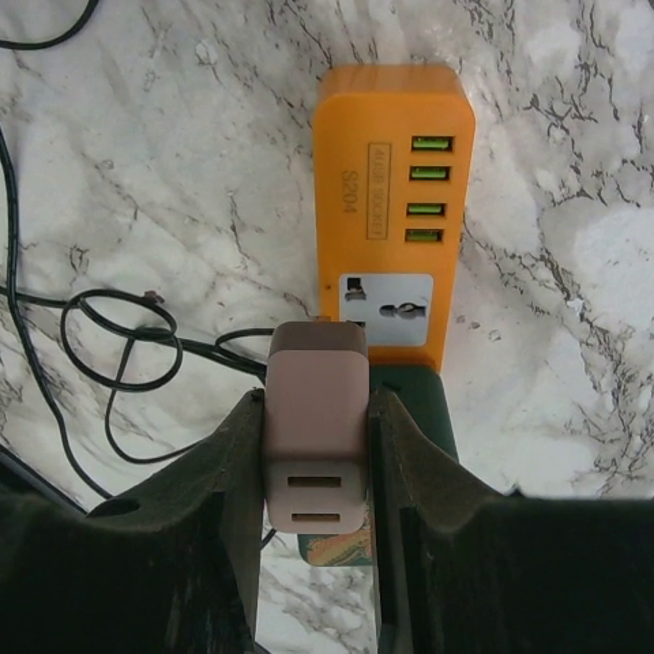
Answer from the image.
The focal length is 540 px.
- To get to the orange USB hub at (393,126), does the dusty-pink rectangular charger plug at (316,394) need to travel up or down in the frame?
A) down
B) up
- B) up
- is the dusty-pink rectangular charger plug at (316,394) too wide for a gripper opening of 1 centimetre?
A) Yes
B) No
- A) Yes
